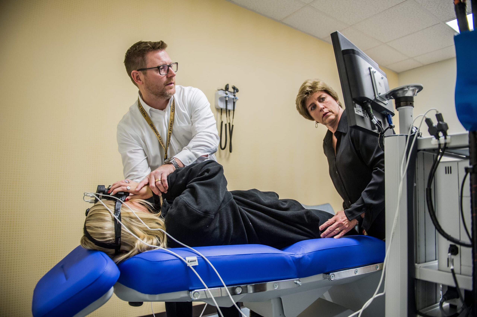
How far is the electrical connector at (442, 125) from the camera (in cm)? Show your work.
Edge pixels: (439, 113), (445, 138)
Physical size ≈ 8.2 cm
Apparent size = √((445 - 439)² + (138 - 113)²) = 26 px
Focal length ≈ 300 px
Depth = focal length · physical size / apparent size = 300 · 8.2 / 26 = 94.6 cm
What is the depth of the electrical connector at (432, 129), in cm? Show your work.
Edge pixels: (427, 117), (437, 139)
Physical size ≈ 7.8 cm
Apparent size = √((437 - 427)² + (139 - 117)²) = 24 px
Depth = focal length · physical size / apparent size = 300 · 7.8 / 24 = 97.5 cm
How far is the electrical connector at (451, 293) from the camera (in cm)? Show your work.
Edge pixels: (442, 296), (459, 296)
Physical size ≈ 6.1 cm
Apparent size = 459 - 442 = 17 px
Depth = focal length · physical size / apparent size = 300 · 6.1 / 17 = 107.6 cm
